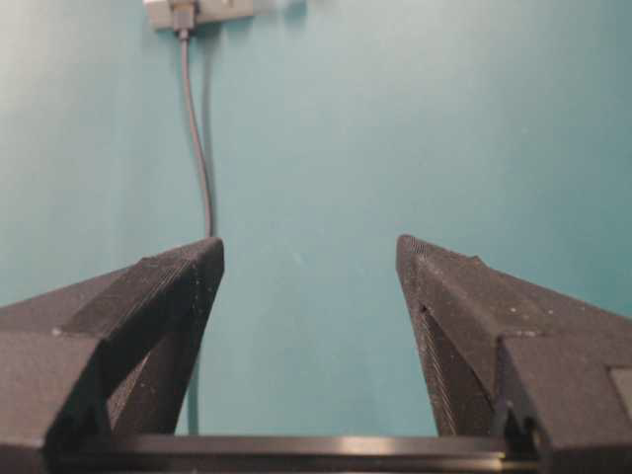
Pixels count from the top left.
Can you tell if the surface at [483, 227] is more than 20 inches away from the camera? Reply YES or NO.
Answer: NO.
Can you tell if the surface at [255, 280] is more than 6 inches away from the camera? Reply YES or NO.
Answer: YES.
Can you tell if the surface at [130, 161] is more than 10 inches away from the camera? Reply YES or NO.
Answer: YES.
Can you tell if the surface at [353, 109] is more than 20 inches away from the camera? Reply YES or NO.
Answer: NO.
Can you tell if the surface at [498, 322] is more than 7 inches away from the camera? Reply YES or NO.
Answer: NO.
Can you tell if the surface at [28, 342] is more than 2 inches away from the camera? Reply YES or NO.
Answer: YES.
